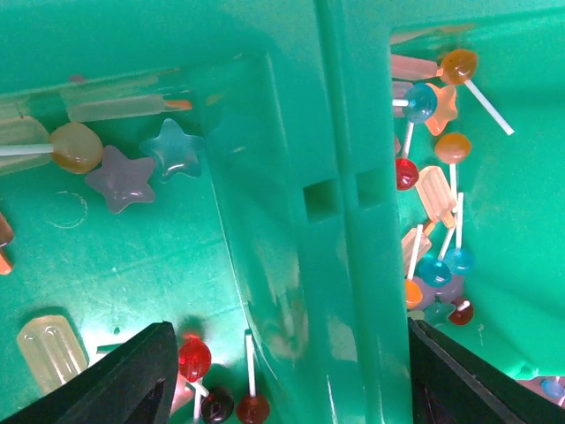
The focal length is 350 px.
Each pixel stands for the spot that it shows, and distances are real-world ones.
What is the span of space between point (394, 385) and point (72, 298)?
0.318 feet

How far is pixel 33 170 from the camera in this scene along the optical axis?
95 millimetres

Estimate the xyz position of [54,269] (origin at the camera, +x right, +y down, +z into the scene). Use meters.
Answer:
(-0.070, 0.017, 0.103)

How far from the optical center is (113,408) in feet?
0.203

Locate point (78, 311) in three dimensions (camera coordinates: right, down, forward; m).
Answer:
(-0.066, 0.031, 0.109)

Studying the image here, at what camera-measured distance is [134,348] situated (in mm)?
73

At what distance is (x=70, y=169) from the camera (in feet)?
0.319

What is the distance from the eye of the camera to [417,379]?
3.24 inches

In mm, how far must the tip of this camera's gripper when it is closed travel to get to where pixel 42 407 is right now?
57

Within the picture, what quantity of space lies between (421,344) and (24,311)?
0.370 feet

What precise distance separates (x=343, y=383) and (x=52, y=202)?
93 mm

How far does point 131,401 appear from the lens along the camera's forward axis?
6.9 cm

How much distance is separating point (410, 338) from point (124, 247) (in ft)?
0.288

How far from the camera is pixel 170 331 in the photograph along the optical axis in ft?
0.296

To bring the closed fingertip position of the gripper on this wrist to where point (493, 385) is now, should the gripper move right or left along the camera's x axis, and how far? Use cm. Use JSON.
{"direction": "right", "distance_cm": 3.4}

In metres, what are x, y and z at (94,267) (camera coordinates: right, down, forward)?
(-0.060, 0.016, 0.107)

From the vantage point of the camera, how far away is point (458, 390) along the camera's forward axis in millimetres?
63

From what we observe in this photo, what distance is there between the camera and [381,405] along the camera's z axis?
79mm
